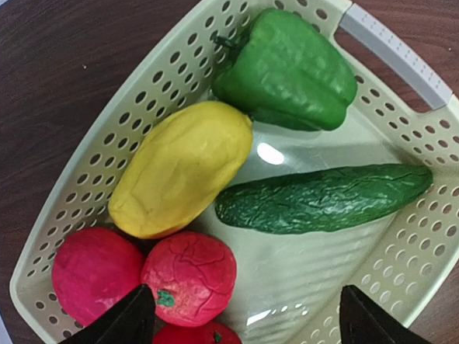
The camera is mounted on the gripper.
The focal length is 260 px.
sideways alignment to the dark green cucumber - Right by 5 cm.
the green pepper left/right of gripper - Right.
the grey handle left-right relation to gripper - Right.
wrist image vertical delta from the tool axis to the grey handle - Up by 10 cm.
